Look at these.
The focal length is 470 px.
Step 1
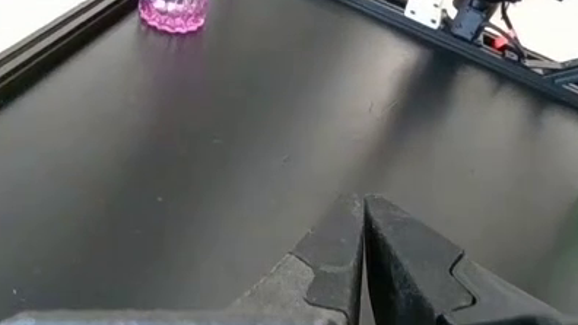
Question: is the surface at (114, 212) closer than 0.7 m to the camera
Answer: Yes

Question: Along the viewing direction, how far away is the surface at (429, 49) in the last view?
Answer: 0.61 m

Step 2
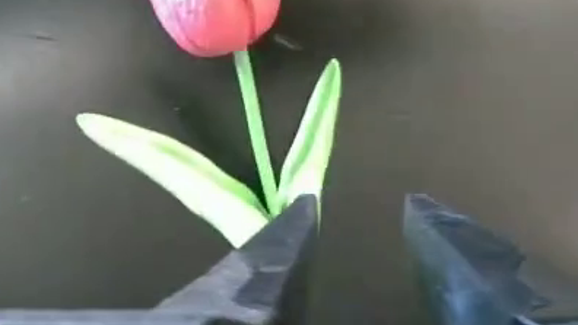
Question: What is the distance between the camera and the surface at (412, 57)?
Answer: 0.16 m

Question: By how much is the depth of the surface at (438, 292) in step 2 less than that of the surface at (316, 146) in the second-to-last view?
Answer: 0.35 m

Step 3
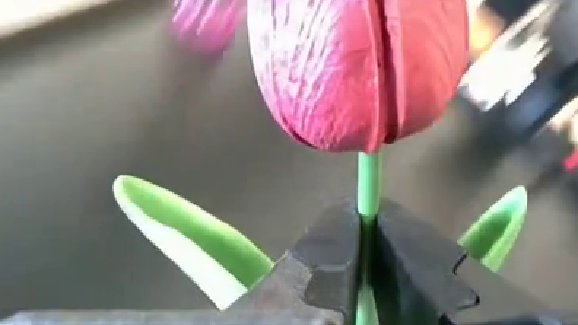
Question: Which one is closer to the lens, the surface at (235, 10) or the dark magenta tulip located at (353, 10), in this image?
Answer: The dark magenta tulip located at (353, 10)

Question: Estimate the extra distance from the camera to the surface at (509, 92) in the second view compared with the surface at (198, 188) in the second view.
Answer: 0.03 m

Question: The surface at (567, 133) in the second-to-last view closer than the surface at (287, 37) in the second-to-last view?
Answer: No

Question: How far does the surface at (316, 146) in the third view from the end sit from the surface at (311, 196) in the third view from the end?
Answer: 0.06 m

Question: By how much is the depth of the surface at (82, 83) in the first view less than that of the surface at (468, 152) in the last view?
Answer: 0.10 m

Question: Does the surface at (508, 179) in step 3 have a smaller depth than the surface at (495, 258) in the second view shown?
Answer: No

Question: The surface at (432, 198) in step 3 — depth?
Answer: 0.45 m

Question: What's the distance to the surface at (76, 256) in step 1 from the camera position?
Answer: 0.31 m

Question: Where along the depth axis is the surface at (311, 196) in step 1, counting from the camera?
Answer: 0.39 m

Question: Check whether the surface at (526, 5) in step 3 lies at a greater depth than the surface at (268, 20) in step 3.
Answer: Yes

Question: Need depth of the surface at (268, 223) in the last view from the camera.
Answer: 0.38 m

